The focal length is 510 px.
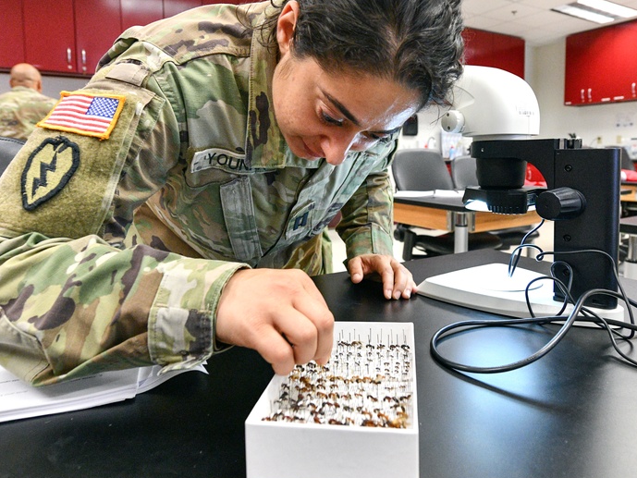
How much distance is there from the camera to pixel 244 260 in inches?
41.6

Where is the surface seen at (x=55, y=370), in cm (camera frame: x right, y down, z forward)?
(-25, 12, 51)

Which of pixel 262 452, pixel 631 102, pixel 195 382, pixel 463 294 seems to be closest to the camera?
pixel 262 452

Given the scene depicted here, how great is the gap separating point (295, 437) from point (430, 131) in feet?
22.4

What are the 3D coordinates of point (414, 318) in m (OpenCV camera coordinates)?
(0.14, 0.11, 0.73)

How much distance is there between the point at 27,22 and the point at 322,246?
4207mm

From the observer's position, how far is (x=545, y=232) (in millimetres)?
4509

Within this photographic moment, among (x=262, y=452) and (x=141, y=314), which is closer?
(x=262, y=452)

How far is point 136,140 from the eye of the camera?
24.9 inches

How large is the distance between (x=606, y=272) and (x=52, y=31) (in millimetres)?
4890

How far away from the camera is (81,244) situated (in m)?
0.55

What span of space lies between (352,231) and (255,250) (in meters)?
0.28

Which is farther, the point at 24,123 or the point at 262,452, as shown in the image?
the point at 24,123

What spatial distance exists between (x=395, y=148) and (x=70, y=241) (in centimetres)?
83

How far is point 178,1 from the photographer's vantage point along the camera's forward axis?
4.91 metres

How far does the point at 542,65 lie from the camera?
7.66 m

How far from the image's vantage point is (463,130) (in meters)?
0.75

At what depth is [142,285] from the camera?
0.50 meters

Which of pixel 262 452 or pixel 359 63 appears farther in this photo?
pixel 359 63

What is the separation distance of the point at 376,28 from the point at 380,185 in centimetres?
67

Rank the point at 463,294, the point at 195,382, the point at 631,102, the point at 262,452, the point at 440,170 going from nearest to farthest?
the point at 262,452 < the point at 195,382 < the point at 463,294 < the point at 440,170 < the point at 631,102

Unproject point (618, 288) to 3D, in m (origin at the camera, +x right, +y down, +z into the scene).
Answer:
(0.42, 0.07, 0.69)

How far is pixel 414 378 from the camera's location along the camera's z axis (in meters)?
0.41
